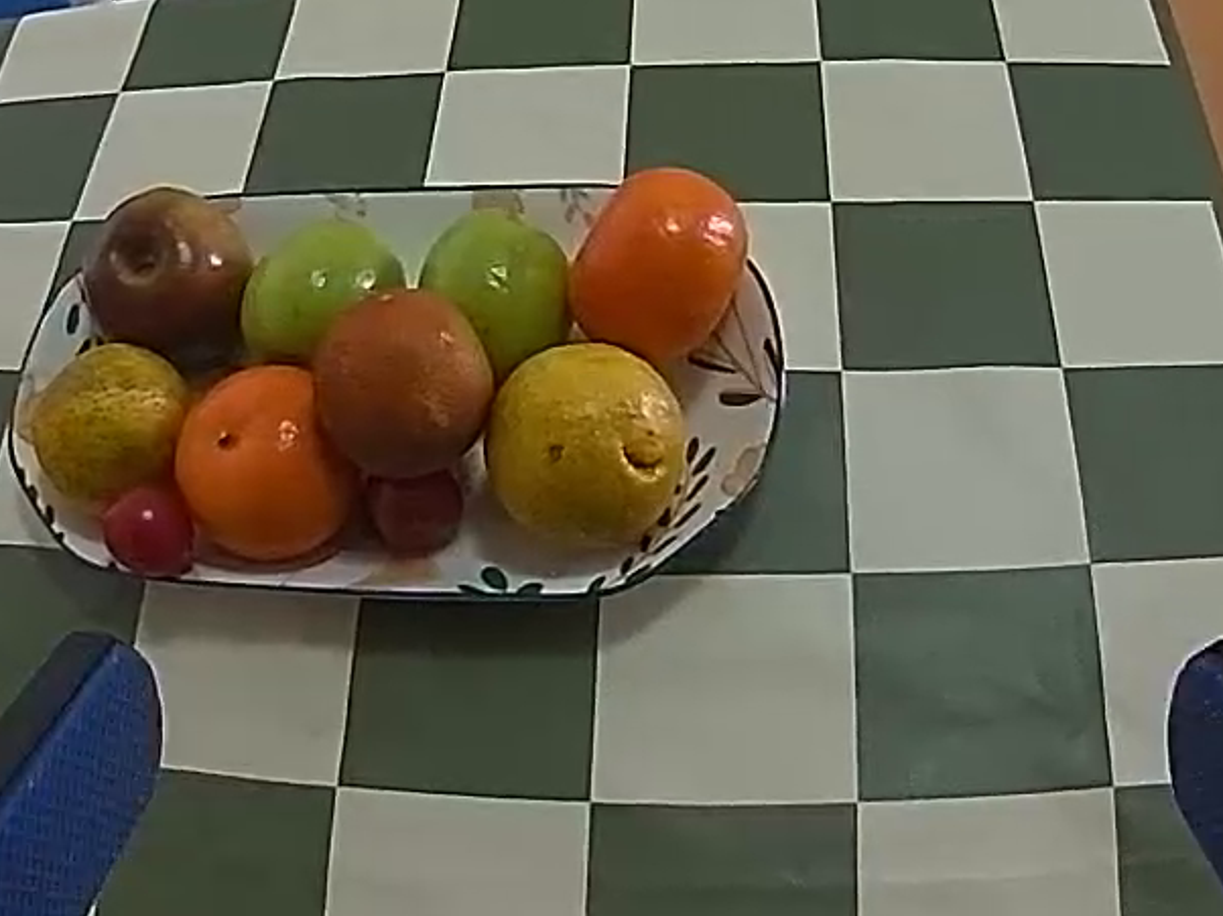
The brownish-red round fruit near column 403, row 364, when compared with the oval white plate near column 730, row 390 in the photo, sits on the left.
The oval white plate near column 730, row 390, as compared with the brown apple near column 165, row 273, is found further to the right in the image.
